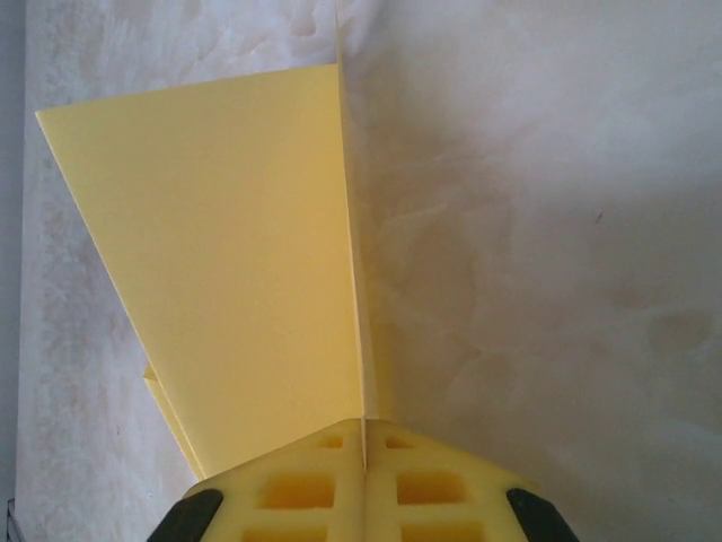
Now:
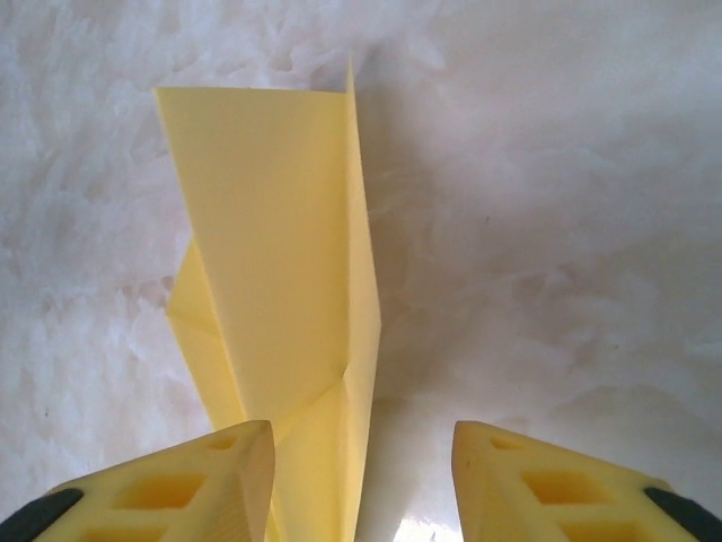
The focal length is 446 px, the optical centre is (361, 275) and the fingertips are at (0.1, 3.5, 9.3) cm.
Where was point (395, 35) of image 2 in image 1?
out of view
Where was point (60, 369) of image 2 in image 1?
[125, 389]
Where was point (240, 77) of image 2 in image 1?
[261, 53]
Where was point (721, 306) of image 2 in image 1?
out of view
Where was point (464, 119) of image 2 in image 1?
[552, 59]
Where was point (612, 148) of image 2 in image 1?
out of view
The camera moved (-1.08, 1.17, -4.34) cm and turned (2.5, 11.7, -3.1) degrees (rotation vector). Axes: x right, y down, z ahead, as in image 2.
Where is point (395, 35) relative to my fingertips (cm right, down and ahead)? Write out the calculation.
In image 1: out of view, so can't triangulate
Depth by eye ≈ 15.8 cm
Right of the camera = (x - centre x) · depth / focal length = (395 - 361) · 15.8 / 446 = 1.2 cm
Down from the camera = (y - centre y) · depth / focal length = (35 - 275) · 15.8 / 446 = -8.5 cm
From the fingertips = (right, down, depth) - fingertips = (1.2, -8.5, 15.8) - (0.1, 3.5, 9.3) = (1.1, -12.0, 6.5) cm
Between the fingers? no
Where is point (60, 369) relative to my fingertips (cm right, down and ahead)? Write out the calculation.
In image 1: (125, 389)
Lens distortion: small
Corrected for the turn = (125, 389) rotated by (-2.5, -11.7, 3.1) degrees = (-20, 411)
Parallax in x = -20 - 60 = -80 px
Pixels from centre = -20 - 361 = -381 px
Depth = (focal length · move right - pixels from centre · move ahead) / parallax = (446 · (-1.08) - (-381) · (-4.34)) / (-80) = (-481.68 - 1653.54) / (-80) = -2135.22 / (-80) = 26.7 cm
Right of the camera ≈ -18.3 cm
Down from the camera ≈ 5.7 cm
From the fingertips = (right, down, depth) - fingertips = (-18.3, 5.7, 26.7) - (0.1, 3.5, 9.3) = (-18.4, 2.2, 17.4) cm
Between the fingers? no
